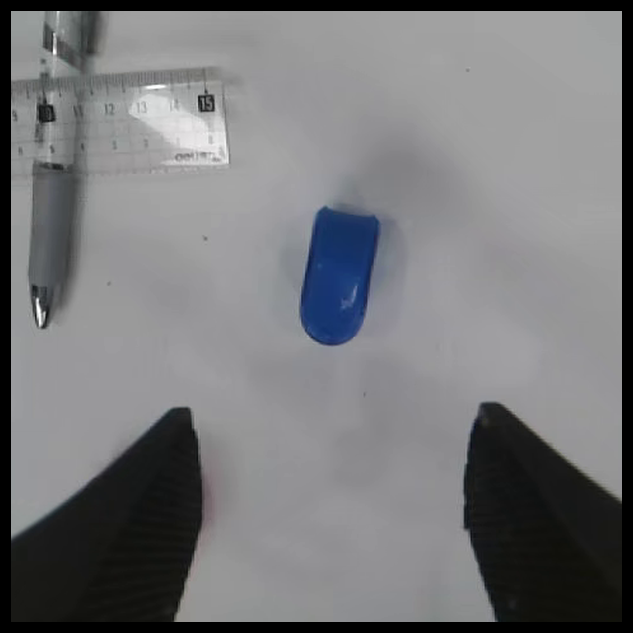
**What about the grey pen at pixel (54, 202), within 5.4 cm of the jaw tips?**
No

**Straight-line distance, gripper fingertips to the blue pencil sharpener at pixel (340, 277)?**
Close to 6.3 cm.

